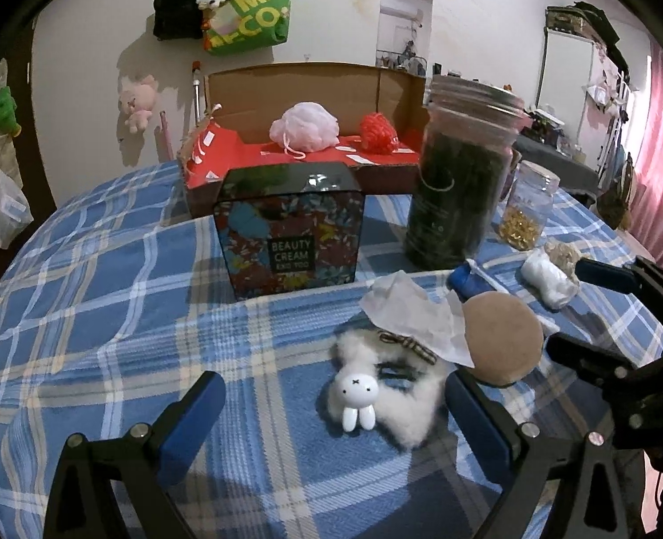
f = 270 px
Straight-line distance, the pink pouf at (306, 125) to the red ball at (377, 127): 10.5 cm.
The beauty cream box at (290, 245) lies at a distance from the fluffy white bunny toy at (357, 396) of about 7.5 cm.
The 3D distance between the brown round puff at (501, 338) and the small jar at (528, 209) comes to 14.6 cm.
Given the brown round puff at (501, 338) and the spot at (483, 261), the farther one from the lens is the spot at (483, 261).
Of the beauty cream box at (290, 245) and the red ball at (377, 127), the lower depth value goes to the beauty cream box.
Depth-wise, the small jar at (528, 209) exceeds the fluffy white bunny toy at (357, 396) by 10.1 cm.
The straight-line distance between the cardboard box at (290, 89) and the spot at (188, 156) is 27.7 cm.
